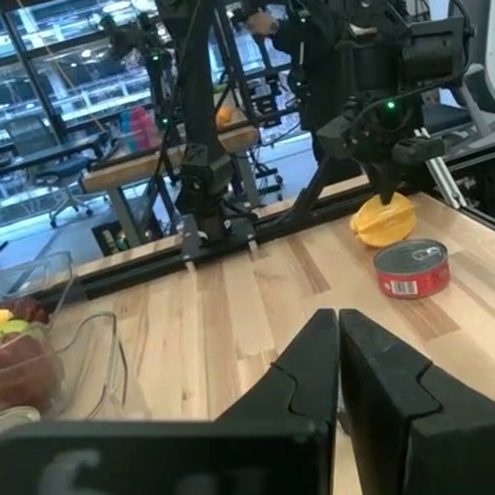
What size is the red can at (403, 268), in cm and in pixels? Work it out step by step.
Physical span ≈ 7.9 cm
Edge pixels: (376, 268), (448, 268)
Span in pixels = 448 − 376 = 72 px
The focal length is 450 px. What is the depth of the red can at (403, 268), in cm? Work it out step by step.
Depth = focal length × physical span / span in pixels = 450 × 7.9 / 72 = 49.4 cm
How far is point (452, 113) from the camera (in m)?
2.39
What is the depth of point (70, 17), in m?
3.79
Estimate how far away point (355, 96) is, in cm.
54.2
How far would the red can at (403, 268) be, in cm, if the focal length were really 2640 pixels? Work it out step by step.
Depth = focal length × physical span / span in pixels = 2640 × 7.9 / 72 = 289.7 cm
